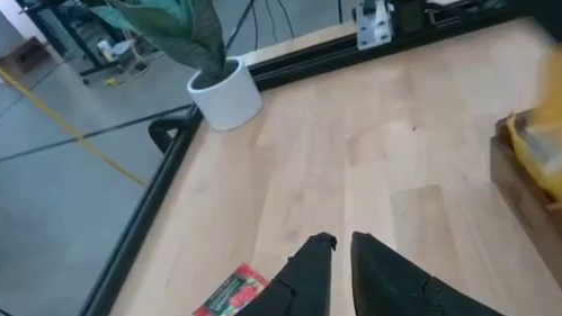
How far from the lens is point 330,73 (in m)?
0.578

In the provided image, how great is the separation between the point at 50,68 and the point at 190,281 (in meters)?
6.189

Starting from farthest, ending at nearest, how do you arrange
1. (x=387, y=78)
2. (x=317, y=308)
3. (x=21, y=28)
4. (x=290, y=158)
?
(x=21, y=28) → (x=387, y=78) → (x=290, y=158) → (x=317, y=308)

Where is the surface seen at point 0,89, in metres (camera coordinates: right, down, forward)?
(-3.977, -0.967, 5.440)

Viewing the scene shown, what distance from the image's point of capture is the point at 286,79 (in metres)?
0.605

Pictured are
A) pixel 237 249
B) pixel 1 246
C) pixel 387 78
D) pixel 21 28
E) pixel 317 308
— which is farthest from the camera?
pixel 21 28

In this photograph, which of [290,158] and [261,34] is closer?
[290,158]

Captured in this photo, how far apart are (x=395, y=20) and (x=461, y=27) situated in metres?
0.093

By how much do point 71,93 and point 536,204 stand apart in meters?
5.005

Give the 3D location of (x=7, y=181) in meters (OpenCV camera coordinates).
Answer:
(-2.323, 0.206, 3.205)

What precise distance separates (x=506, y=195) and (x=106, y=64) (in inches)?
189.87

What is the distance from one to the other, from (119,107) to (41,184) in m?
0.993

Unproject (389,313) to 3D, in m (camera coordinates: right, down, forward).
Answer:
(0.021, 0.031, 0.069)

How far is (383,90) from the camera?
1.604 feet

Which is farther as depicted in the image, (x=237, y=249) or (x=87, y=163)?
(x=87, y=163)

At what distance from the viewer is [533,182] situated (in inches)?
9.69

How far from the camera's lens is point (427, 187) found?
0.340 m

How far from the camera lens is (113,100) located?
12.218 ft

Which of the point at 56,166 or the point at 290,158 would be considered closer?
the point at 290,158

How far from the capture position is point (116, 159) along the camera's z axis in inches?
107.52

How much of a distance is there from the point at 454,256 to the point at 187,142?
428 mm

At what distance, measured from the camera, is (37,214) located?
8.361 feet

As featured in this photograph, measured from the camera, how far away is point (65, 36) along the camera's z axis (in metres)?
4.732
